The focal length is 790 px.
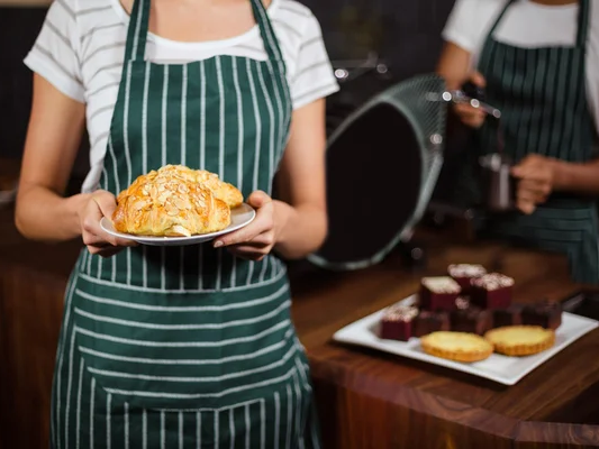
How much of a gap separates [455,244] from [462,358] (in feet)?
2.52

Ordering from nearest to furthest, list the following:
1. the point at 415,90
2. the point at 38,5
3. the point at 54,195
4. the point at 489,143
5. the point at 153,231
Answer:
the point at 153,231, the point at 54,195, the point at 415,90, the point at 489,143, the point at 38,5

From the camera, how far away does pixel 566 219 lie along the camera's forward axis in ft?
6.54

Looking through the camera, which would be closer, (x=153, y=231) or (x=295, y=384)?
(x=153, y=231)

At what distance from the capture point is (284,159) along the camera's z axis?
4.29 ft

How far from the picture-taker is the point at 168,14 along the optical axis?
1.23m

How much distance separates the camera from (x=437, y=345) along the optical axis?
129 cm

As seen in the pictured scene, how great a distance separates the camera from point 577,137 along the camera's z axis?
1.98 metres

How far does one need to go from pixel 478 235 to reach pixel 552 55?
1.62ft

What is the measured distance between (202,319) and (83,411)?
0.78 ft

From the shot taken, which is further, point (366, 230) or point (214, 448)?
point (366, 230)

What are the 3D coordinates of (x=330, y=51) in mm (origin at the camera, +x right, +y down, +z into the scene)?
(121, -670, 3030)

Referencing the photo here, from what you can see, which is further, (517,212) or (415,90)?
(517,212)

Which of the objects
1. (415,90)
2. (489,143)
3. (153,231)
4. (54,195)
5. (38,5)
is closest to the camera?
(153,231)

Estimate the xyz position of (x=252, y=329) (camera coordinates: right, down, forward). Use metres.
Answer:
(-0.07, 0.17, 1.24)

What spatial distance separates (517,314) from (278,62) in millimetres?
613

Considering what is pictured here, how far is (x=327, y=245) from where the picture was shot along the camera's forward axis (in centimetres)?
164

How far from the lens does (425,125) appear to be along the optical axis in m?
1.66

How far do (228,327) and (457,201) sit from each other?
1121 mm

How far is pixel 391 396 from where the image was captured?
124 centimetres

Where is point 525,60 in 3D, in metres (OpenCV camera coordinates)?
(0.58, -0.42, 2.01)

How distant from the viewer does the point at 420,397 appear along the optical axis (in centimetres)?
121

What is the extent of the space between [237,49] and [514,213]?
106cm
